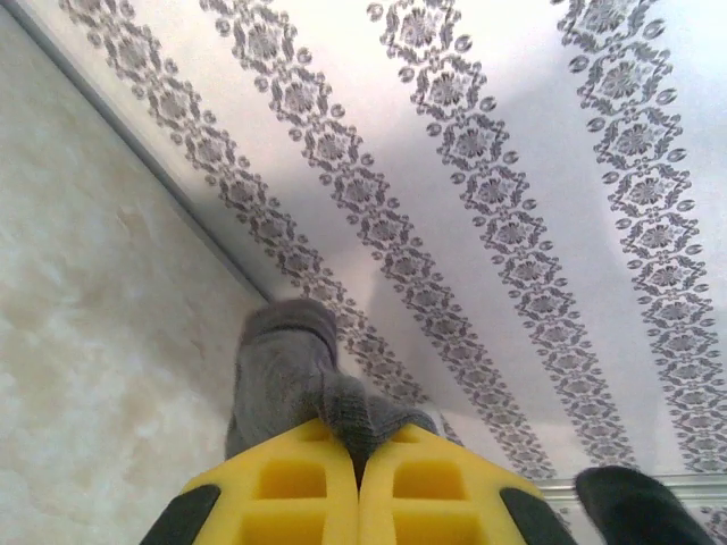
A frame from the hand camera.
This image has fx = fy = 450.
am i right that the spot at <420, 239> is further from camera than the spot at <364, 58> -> yes
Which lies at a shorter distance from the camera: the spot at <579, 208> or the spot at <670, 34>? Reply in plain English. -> The spot at <670, 34>, by the look of it.
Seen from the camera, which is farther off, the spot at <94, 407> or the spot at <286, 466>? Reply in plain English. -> The spot at <94, 407> is further away.
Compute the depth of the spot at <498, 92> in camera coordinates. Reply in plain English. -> Estimated at 40.7 centimetres.
